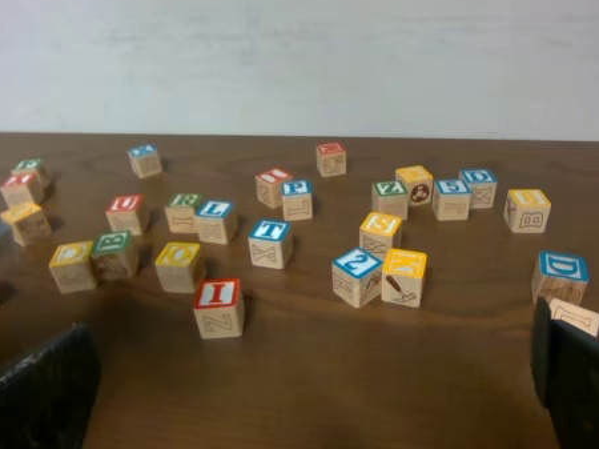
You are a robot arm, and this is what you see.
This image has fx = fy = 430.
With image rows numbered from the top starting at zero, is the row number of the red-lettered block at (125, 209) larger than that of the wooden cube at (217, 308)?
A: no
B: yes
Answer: A
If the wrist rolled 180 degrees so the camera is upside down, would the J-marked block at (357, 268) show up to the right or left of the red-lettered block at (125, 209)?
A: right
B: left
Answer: B
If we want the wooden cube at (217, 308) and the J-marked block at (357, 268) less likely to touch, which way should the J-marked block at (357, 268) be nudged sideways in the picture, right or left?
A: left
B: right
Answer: B
